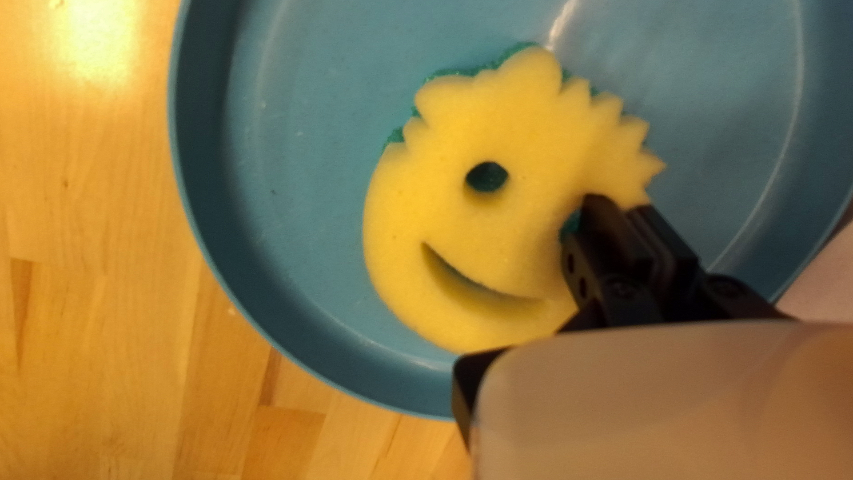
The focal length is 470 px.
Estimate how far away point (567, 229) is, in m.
0.153
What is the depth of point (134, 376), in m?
0.221
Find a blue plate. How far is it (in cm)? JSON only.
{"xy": [300, 72], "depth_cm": 16.3}
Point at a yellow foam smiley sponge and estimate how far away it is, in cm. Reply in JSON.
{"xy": [520, 144], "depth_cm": 14.4}
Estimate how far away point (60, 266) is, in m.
0.190
